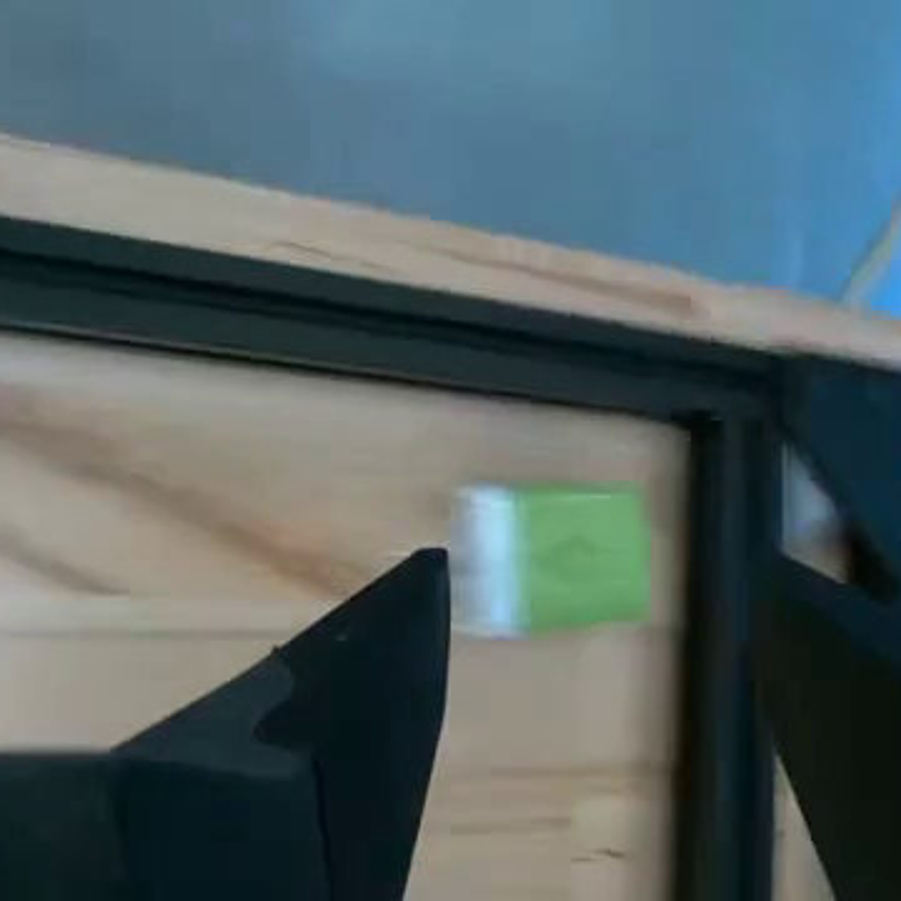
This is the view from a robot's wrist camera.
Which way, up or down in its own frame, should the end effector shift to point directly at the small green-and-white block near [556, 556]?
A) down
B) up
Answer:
A
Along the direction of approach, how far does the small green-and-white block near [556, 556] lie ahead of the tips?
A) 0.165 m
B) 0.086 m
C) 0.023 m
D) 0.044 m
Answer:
B
